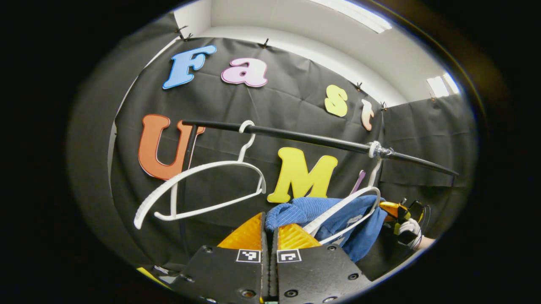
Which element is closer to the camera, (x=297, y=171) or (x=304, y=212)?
(x=304, y=212)

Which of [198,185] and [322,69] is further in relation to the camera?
[322,69]

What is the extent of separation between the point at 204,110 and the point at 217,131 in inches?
4.66

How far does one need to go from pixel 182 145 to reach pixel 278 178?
0.413m

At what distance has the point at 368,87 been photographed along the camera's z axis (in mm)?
780

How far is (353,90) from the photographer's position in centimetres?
70.8

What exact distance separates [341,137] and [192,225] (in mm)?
909

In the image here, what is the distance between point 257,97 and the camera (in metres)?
0.530

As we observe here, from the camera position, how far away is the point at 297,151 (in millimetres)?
556

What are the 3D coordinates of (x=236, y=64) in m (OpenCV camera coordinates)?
(-0.152, -0.493, 0.491)

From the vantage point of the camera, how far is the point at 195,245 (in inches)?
17.89

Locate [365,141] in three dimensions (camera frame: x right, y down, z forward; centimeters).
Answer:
(61.1, -10.1, 69.4)

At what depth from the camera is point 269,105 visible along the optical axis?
0.547 meters

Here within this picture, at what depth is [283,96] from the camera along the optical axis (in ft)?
1.857

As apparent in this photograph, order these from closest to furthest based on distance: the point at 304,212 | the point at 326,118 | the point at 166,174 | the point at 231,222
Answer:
1. the point at 304,212
2. the point at 166,174
3. the point at 231,222
4. the point at 326,118

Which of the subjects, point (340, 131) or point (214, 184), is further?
point (340, 131)

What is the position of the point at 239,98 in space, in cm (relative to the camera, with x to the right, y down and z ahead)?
(-12.3, -27.0, 50.7)

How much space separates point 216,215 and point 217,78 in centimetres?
66.5

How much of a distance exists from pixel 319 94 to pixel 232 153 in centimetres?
56.1

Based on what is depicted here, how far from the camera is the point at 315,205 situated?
14.2 cm

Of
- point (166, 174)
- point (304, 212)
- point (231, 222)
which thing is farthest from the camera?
point (231, 222)

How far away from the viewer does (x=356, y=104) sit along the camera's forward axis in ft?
2.325

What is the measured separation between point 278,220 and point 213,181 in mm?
429
